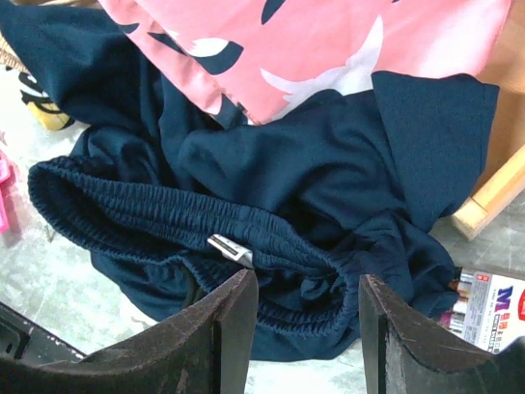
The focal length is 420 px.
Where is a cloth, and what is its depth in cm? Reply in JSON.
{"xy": [252, 53], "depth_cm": 23.4}
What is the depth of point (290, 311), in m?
0.287
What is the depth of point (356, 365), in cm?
33.1
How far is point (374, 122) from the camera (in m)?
0.266
